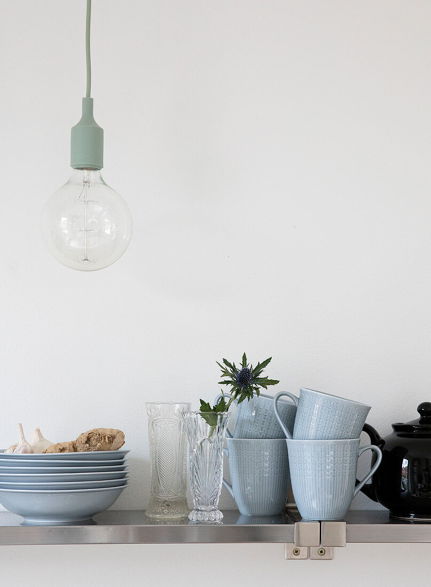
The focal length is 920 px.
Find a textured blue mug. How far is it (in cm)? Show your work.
Position in the image: (323, 415)
Endpoints: (275, 411), (364, 420)
Span in the image = √((364 − 275)² + (420 − 411)²) = 89 px
True span ≈ 12.2 cm
Depth = focal length × true span / span in the image = 920 × 12.2 / 89 = 126.1 cm
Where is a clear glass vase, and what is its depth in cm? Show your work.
Position in the image: (167, 461)
Endpoints: (166, 402), (169, 517)
Span in the image = √((169 − 166)² + (517 − 402)²) = 115 px
True span ≈ 16.5 cm
Depth = focal length × true span / span in the image = 920 × 16.5 / 115 = 132.0 cm
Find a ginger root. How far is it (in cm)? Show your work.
Position in the image: (91, 441)
Endpoints: (44, 451), (124, 435)
Span in the image = √((124 − 44)² + (451 − 435)²) = 82 px
True span ≈ 11.5 cm
Depth = focal length × true span / span in the image = 920 × 11.5 / 82 = 129.0 cm
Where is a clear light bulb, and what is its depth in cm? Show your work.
Position in the image: (86, 223)
Endpoints: (81, 169), (89, 270)
Span in the image = √((89 − 81)² + (270 − 169)²) = 101 px
True span ≈ 13.8 cm
Depth = focal length × true span / span in the image = 920 × 13.8 / 101 = 125.7 cm
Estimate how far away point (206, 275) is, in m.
1.435
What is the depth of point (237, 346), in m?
1.419
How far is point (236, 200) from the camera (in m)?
1.449
